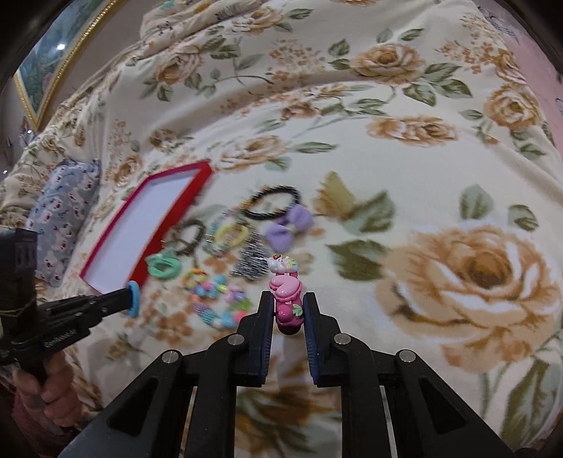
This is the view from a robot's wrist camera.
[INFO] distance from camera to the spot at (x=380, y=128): 28.9 cm
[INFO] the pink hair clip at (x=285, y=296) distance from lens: 11.4 cm
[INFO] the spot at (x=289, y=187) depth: 26.2 cm
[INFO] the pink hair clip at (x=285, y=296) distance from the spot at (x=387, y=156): 23.1 cm
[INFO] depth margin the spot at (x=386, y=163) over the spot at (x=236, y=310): 6.0 cm
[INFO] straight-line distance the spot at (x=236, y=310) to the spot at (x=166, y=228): 18.8 cm
